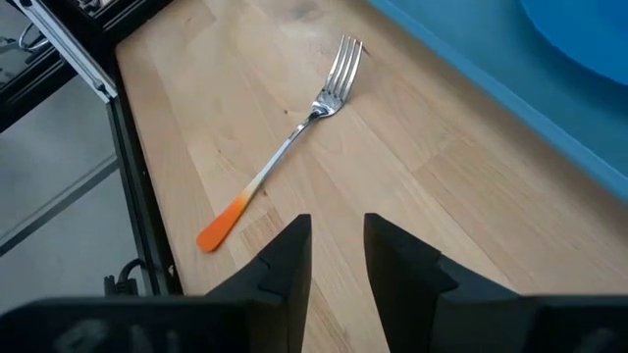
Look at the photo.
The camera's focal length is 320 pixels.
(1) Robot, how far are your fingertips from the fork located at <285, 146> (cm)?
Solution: about 16.0 cm
